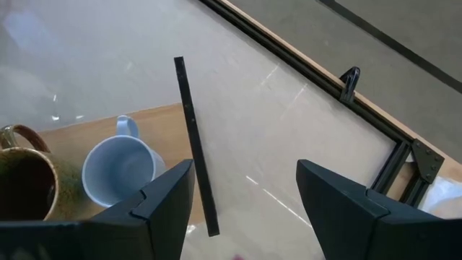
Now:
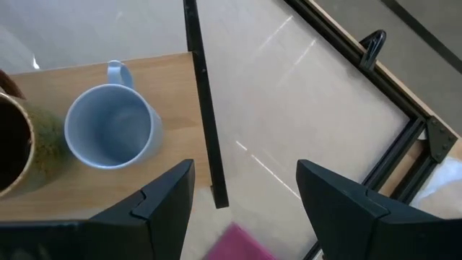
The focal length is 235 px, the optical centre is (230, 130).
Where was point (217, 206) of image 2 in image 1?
[210, 234]
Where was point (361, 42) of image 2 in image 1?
[340, 78]
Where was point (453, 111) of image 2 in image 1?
[461, 130]
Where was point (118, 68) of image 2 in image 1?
[125, 121]
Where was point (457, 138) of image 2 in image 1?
[443, 158]
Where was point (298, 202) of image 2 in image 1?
[297, 231]
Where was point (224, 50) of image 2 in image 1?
[218, 96]
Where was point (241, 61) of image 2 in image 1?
[233, 104]
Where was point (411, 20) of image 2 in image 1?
[401, 48]
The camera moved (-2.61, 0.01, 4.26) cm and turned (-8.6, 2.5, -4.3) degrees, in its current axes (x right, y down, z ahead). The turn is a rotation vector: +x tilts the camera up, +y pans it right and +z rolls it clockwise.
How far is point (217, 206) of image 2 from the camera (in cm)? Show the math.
Match in image 1: (210, 234)
Lens distortion: small
Corrected for the turn = (210, 234) rotated by (8.6, -2.5, 4.3) degrees = (195, 193)
Disparity in x = 195 - 217 = -22 px
Pixels from centre = 195 - 230 = -35 px
Depth = (focal length * move right - pixels from centre * move ahead) / disparity = (235 * (-2.61) - (-35) * 4.26) / (-22) = (-613.35 - (-149.1)) / (-22) = -464.25 / (-22) = 21.1 cm
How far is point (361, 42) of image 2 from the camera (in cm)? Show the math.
Match in image 1: (340, 78)
Lens distortion: small
Corrected for the turn = (340, 78) rotated by (8.6, -2.5, 4.3) degrees = (337, 49)
Disparity in x = 337 - 361 = -24 px
Pixels from centre = 337 - 230 = 107 px
Depth = (focal length * move right - pixels from centre * move ahead) / disparity = (235 * (-2.61) - 107 * 4.26) / (-24) = (-613.35 - 455.82) / (-24) = -1069.17 / (-24) = 44.5 cm
